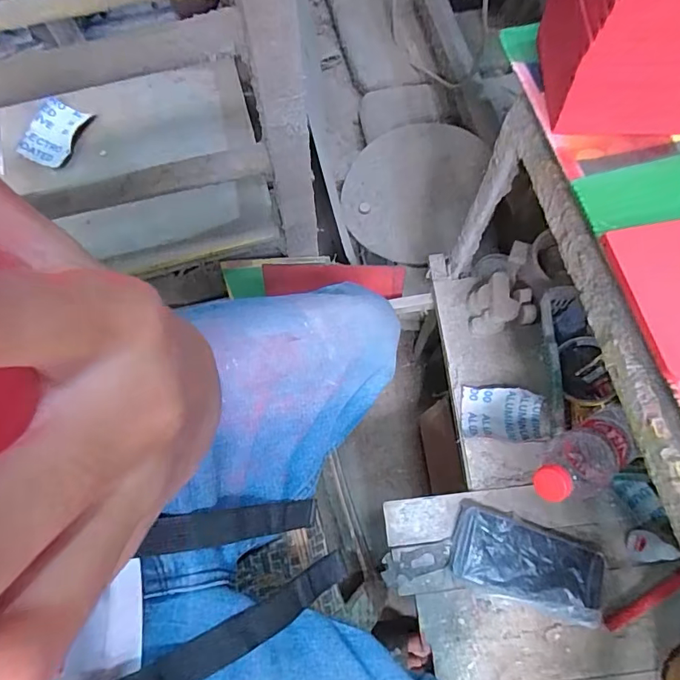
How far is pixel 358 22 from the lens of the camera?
1.302m

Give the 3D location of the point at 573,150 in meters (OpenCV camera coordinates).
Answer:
(0.184, -0.150, 0.381)

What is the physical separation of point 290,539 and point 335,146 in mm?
966

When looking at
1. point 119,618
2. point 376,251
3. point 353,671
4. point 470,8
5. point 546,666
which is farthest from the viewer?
point 470,8

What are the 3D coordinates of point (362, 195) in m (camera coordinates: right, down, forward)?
(0.047, -0.307, 1.023)

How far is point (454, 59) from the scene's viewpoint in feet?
3.706

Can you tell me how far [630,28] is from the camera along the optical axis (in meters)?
0.306

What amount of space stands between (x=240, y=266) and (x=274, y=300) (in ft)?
0.919

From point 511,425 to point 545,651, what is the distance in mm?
252

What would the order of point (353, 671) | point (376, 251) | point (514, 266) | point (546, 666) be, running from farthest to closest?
point (376, 251), point (514, 266), point (546, 666), point (353, 671)

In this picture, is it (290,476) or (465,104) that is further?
(465,104)

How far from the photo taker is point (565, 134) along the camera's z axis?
0.386 metres

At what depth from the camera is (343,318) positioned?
437 millimetres

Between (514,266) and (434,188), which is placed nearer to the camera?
(514,266)

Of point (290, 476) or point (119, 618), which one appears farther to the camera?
point (290, 476)

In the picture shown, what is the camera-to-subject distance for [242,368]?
0.381 metres

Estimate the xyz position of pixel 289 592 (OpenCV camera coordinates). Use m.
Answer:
(-0.038, 0.190, 0.363)

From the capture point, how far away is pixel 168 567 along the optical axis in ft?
1.076

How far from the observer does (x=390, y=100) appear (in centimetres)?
110.6

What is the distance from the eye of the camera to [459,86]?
1042mm

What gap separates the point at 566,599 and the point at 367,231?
72.4 cm

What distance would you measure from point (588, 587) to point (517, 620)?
86mm

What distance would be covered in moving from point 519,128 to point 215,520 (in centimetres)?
42.7
